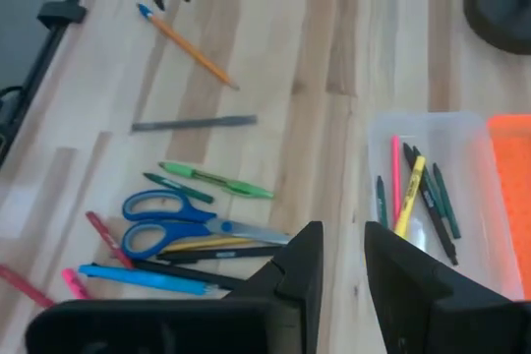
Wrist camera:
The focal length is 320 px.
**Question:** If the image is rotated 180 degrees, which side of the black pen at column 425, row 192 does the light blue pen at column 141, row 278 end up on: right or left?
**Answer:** right

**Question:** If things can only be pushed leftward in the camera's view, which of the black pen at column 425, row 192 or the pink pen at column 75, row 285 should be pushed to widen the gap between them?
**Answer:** the pink pen

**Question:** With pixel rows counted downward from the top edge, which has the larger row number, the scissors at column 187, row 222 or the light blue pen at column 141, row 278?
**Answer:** the light blue pen

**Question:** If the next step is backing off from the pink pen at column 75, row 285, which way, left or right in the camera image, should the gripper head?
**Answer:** right

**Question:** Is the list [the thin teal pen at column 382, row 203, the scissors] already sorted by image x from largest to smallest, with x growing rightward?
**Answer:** yes

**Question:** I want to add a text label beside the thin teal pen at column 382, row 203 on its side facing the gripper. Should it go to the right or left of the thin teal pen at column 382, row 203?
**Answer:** left

